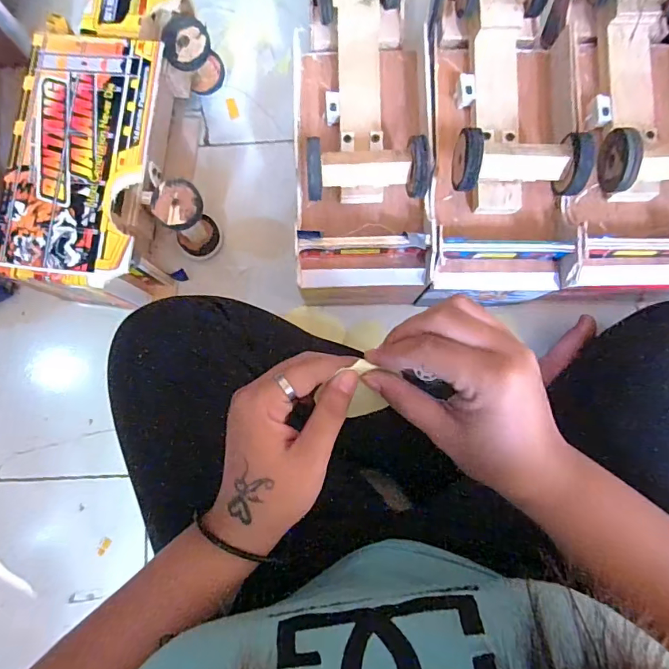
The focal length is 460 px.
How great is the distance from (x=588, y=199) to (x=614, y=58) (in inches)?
5.43

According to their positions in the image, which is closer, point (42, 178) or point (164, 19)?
point (42, 178)

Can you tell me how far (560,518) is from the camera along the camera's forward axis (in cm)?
25.0

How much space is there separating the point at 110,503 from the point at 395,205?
46.3 cm

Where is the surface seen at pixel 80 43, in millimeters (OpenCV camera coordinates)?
(-259, -296, 456)

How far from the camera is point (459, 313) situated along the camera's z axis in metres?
0.244

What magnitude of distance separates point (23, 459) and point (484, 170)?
592 mm

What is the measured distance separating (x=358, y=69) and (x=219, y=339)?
301 millimetres

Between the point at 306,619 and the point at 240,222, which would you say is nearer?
the point at 306,619

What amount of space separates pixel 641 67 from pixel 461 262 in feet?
0.851

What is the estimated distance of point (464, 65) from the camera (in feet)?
1.559

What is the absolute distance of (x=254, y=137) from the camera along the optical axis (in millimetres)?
578

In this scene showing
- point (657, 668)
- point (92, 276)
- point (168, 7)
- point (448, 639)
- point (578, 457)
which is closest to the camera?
point (657, 668)

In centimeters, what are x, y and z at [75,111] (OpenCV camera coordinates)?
(-25.4, -21.9, 43.8)

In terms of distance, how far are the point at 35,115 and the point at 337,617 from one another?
1.669 feet

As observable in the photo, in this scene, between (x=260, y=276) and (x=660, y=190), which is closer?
(x=660, y=190)

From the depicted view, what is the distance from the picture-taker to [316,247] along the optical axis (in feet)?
1.398

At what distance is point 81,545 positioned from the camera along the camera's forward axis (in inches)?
20.01

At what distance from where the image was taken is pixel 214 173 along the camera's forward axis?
566 mm

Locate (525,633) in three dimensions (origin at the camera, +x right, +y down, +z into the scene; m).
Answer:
(0.075, 0.119, 0.184)

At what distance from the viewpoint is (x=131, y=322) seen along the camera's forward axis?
0.422 meters

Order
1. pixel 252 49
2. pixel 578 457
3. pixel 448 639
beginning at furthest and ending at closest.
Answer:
pixel 252 49 > pixel 578 457 > pixel 448 639

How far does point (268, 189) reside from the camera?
22.31 inches
